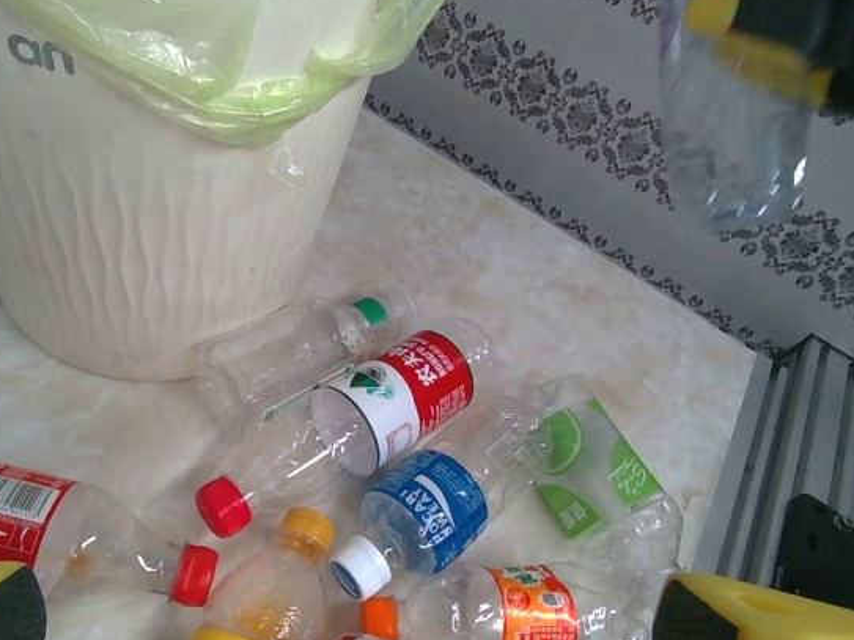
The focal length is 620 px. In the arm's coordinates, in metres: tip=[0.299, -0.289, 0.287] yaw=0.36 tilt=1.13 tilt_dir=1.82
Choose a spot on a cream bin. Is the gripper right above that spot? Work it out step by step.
Cream bin: at (118, 227)
Going straight down, the gripper lands: below the image
Error right in the image ≈ -0.083 m
Error up in the image ≈ 0.201 m
Image right, in the arm's axes = (cos(yaw), sin(yaw)) = (cos(0.36), sin(0.36)) = (0.936, 0.352)
Image up, in the arm's axes = (-sin(yaw), cos(yaw)) = (-0.352, 0.936)
Move = error right * image right + error up * image up = -0.083 * (0.936, 0.352) + 0.201 * (-0.352, 0.936) = (-0.148, 0.159) m
Target = tip + move = (0.299, -0.289) + (-0.148, 0.159) = (0.151, -0.130) m
Distance to move = sqrt((-0.148)^2 + 0.159^2) = 0.217 m
Lined up (within 0.02 m)? 0.217 >= 0.02, so no
